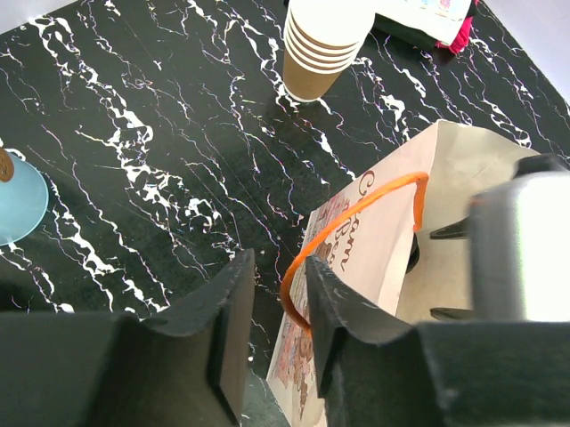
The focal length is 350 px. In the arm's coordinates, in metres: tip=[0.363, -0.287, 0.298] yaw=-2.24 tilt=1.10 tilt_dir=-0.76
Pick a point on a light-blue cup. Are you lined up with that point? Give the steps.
Light-blue cup: at (24, 197)
Where the gripper would land if lowered straight down: (243, 285)
Gap right in the image ~ -0.234 m
Gap up in the image ~ 0.084 m
Image right, in the arm's axes = (cos(yaw), sin(yaw)) = (cos(-2.24), sin(-2.24)) = (-0.620, -0.784)
Image up, in the arm's axes = (-sin(yaw), cos(yaw)) = (0.784, -0.620)
Move = gap right * image right + gap up * image up = -0.234 * (-0.620, -0.784) + 0.084 * (0.784, -0.620) = (0.211, 0.131) m
Goal = tip + move = (0.363, -0.287) + (0.211, 0.131) = (0.574, -0.156) m
Length of the move = sqrt(0.211**2 + 0.131**2) = 0.248 m
Lined up (within 0.02 m)? 0.248 >= 0.02, so no
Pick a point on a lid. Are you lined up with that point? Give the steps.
Lid: at (337, 22)
Where the gripper would land if lowered straight down: (243, 285)
Gap right in the image ~ 0.075 m
Gap up in the image ~ 0.255 m
Image right, in the arm's axes = (cos(yaw), sin(yaw)) = (cos(-2.24), sin(-2.24)) = (-0.620, -0.784)
Image up, in the arm's axes = (-sin(yaw), cos(yaw)) = (0.784, -0.620)
Move = gap right * image right + gap up * image up = 0.075 * (-0.620, -0.784) + 0.255 * (0.784, -0.620) = (0.153, -0.217) m
Goal = tip + move = (0.363, -0.287) + (0.153, -0.217) = (0.516, -0.504) m
Length of the move = sqrt(0.153**2 + (-0.217)**2) = 0.266 m
Lined up (within 0.02 m)? 0.266 >= 0.02, so no
